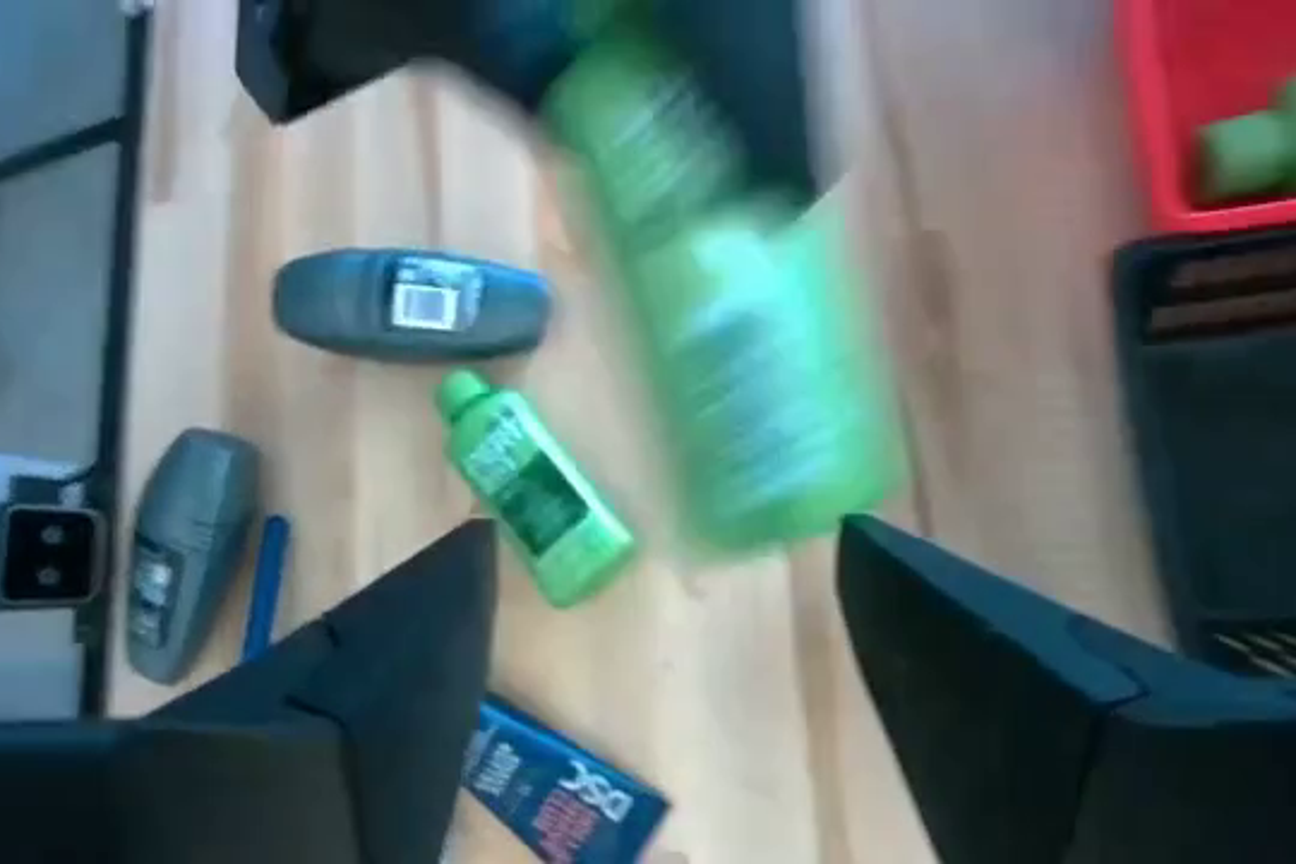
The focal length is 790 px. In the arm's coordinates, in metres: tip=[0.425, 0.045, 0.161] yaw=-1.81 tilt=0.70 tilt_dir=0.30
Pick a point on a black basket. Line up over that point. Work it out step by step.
Black basket: pixel (1246, 308)
Going straight down, the gripper lands at: (844, 594)
Error right in the picture: about 0.117 m
Error up in the picture: about 0.078 m
Picture right, in the arm's axes = (cos(yaw), sin(yaw)) = (cos(-1.81), sin(-1.81)) = (-0.237, -0.972)
Picture up, in the arm's axes = (-sin(yaw), cos(yaw)) = (0.972, -0.237)
Move = error right * picture right + error up * picture up = 0.117 * (-0.237, -0.972) + 0.078 * (0.972, -0.237) = (0.048, -0.132) m
Goal = tip + move = (0.425, 0.045) + (0.048, -0.132) = (0.473, -0.087) m
Distance to move = sqrt(0.048^2 + (-0.132)^2) = 0.140 m
Lined up already (within 0.02 m)? 0.140 >= 0.02, so no
